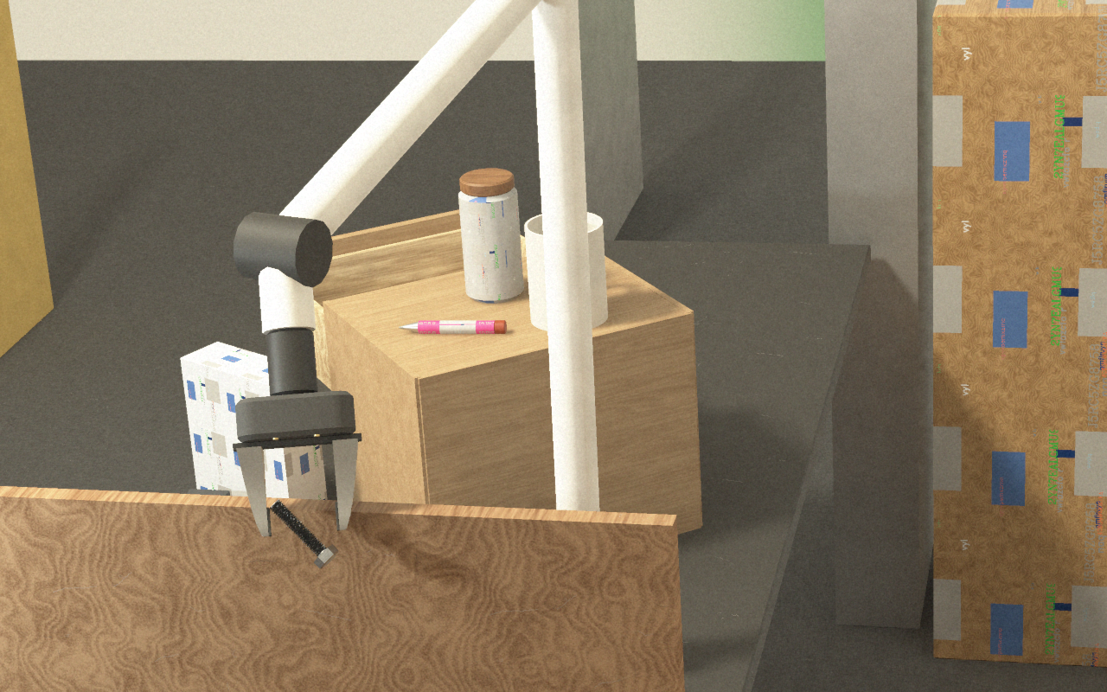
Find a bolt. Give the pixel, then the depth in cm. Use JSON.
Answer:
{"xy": [305, 535], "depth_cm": 201.9}

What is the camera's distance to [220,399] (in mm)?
2835

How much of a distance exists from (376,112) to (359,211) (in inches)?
153.42

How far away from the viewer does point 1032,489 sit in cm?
367.9

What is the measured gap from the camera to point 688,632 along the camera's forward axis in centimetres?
259.1

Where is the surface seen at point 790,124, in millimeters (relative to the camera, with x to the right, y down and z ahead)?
(628, -587, 6461)

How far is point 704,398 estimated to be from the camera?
3.16 metres

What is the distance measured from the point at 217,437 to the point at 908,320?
50.04 inches

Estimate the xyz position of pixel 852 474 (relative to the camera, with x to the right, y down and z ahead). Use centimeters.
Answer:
(46.9, 20.1, 383.3)

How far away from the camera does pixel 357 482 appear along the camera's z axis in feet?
9.35

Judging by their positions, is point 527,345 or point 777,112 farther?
point 777,112

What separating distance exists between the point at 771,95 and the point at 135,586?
4783 millimetres

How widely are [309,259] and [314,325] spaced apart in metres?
0.06

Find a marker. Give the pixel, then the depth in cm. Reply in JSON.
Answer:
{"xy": [457, 327], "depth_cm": 269.4}

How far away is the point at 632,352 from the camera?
269.9 cm

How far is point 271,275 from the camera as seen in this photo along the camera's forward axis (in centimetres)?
203.6

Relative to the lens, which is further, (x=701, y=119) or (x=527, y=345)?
(x=701, y=119)

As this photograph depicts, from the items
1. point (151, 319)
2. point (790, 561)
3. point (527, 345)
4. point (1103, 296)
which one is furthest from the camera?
point (151, 319)

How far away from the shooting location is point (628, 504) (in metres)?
2.76
